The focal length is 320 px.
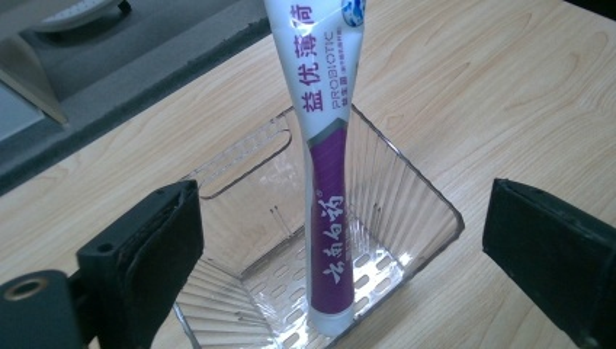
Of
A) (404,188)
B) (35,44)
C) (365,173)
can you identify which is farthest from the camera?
(35,44)

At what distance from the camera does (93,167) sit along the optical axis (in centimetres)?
29.5

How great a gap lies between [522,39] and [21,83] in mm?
1410

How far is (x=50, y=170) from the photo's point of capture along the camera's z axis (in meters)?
0.300

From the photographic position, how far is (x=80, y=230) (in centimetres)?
26.4

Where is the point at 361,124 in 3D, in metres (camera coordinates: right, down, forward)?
(0.025, -0.024, 0.150)

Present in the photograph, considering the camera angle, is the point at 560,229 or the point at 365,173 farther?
the point at 365,173

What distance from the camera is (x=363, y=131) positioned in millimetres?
151

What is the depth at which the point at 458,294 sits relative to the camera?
204mm

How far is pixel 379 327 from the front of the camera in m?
0.201

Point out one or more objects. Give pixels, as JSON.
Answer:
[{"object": "clear ribbed plastic bin", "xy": [407, 166]}]

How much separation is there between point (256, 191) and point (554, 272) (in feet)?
0.433

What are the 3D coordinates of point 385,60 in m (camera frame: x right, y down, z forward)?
(0.078, -0.115, 0.316)

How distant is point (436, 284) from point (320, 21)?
179 mm

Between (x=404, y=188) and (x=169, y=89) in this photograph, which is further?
(x=169, y=89)

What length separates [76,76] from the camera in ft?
4.299

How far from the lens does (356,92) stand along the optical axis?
301 millimetres

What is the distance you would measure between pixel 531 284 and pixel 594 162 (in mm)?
226
